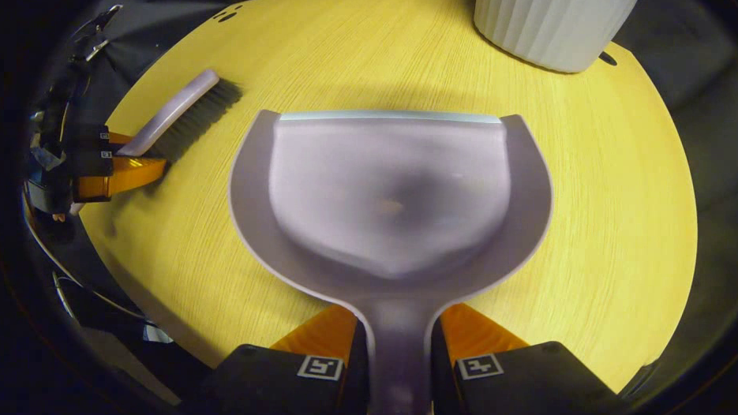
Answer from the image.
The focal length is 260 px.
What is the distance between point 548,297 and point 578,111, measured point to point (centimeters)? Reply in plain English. As the crow flies, point 548,297 to point 578,111 is 21.1 cm.
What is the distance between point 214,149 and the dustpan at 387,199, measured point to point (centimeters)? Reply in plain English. As the crow flies, point 214,149 to the dustpan at 387,199 is 18.5 cm.
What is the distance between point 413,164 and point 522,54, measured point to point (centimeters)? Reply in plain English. As the crow flies, point 413,164 to point 522,54 is 20.8 cm.
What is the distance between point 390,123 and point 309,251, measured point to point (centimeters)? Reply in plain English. As the crow flies, point 390,123 to point 309,251 is 11.3 cm.
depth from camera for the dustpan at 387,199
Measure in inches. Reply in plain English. The z-distance from the camera to the dustpan at 387,199 is 6.6 in.
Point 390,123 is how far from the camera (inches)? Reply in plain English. The camera sees point 390,123 at a depth of 6.6 in.
